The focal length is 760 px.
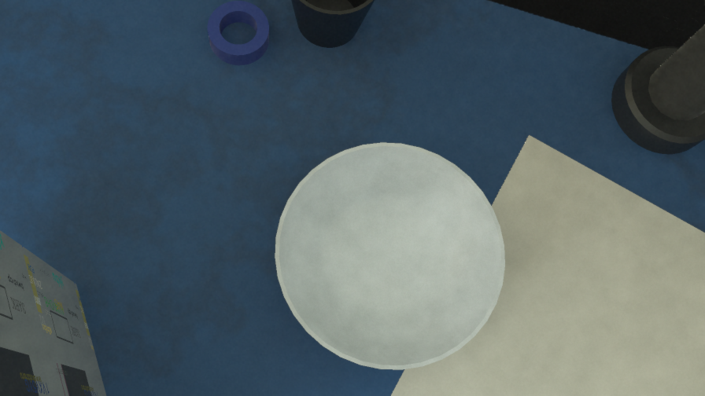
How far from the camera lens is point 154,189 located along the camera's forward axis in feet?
2.020

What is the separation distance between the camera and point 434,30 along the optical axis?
68.3 centimetres

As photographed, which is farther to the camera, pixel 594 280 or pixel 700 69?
pixel 594 280

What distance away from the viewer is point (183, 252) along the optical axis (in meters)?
0.603

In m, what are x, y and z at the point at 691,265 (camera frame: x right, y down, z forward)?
(0.286, 0.057, 0.640)

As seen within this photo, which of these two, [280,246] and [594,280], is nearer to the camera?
[280,246]

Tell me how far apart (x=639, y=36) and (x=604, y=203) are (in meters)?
0.454

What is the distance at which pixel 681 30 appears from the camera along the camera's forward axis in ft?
3.188

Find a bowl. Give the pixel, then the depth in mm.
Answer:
[389,256], 613 mm

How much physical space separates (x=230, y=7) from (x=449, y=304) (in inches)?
12.21

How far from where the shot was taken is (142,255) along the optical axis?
1.967ft

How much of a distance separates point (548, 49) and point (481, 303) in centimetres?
25.7

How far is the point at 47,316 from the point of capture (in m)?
0.469

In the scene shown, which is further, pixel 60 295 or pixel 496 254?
pixel 496 254

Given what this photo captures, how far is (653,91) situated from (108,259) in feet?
1.538

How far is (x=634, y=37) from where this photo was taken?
1014 millimetres

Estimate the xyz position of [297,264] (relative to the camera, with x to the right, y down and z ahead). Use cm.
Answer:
(-4.2, 5.1, 58.3)

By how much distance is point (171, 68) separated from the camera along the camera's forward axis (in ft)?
2.124
